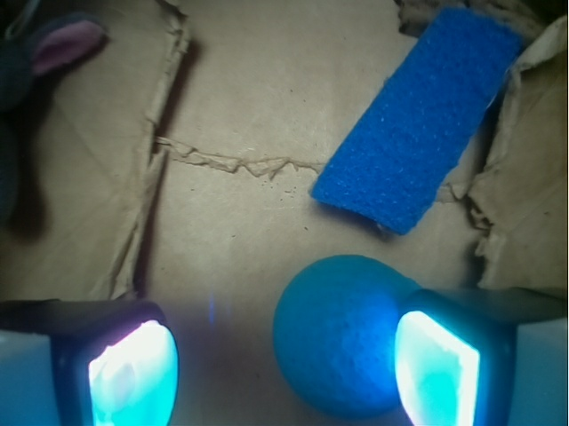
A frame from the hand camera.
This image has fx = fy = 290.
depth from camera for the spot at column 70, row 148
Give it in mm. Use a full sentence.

Seen from the camera, the spot at column 70, row 148 lies at a depth of 96 mm.

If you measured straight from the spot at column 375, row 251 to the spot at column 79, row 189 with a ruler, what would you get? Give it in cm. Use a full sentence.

The spot at column 375, row 251 and the spot at column 79, row 189 are 10.0 cm apart.

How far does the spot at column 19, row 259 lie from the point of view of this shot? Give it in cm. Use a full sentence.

The spot at column 19, row 259 appears at a camera distance of 9.8 cm.

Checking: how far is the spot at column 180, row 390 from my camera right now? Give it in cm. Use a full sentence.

The spot at column 180, row 390 sits 9.4 cm from the camera.

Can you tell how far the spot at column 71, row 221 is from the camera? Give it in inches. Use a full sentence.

From the lens, the spot at column 71, row 221 is about 3.8 in away.

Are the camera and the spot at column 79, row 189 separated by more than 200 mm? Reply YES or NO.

NO

